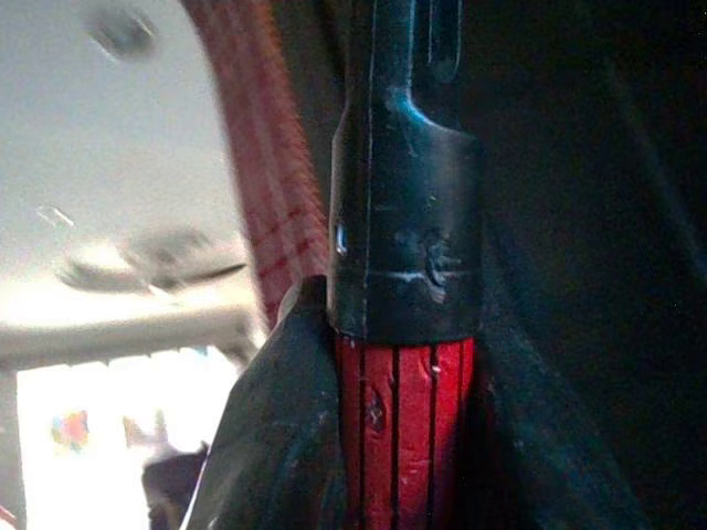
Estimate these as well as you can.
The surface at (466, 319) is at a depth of 6.1 cm.
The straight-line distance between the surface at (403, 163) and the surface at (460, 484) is 4.6 cm.
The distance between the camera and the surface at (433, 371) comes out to 6.0 cm.
